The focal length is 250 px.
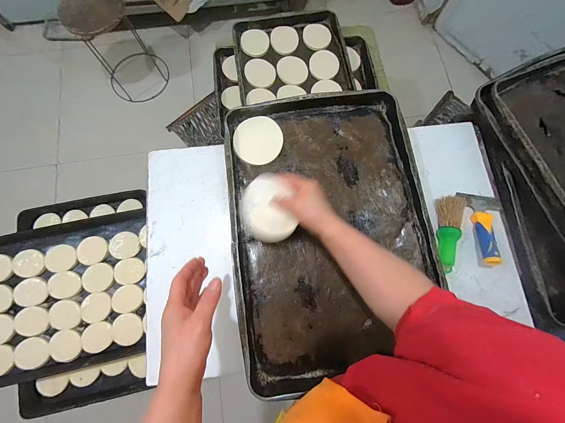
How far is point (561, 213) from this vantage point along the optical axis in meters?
0.50

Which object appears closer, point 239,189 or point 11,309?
point 239,189

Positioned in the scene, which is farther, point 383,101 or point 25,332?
point 25,332

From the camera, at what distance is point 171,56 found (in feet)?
4.71

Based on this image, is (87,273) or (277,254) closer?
(277,254)

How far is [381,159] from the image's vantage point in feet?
1.89

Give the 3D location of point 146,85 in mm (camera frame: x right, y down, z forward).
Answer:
(-775, -722, 1439)

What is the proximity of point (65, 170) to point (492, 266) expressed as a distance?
1883 mm

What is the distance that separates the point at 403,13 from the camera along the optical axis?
1380 mm

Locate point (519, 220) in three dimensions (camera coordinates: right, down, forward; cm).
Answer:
(52.7, 1.9, 56.0)

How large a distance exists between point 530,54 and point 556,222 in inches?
36.84

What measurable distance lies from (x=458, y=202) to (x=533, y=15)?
1061 mm

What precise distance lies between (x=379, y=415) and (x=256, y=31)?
43.14 inches

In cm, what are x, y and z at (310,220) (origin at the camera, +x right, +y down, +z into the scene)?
(4.9, 1.6, 44.2)

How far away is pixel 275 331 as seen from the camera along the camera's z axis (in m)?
0.50

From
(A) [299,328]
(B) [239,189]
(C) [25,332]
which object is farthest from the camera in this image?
(C) [25,332]

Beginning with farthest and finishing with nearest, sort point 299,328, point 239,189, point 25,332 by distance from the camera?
point 25,332 → point 239,189 → point 299,328

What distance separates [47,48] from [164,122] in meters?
0.89

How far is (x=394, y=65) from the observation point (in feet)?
5.08

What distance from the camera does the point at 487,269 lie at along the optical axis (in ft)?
1.74

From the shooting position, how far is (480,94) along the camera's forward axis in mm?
560

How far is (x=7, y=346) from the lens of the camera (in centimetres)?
72.5

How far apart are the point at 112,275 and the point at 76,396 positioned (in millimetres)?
352
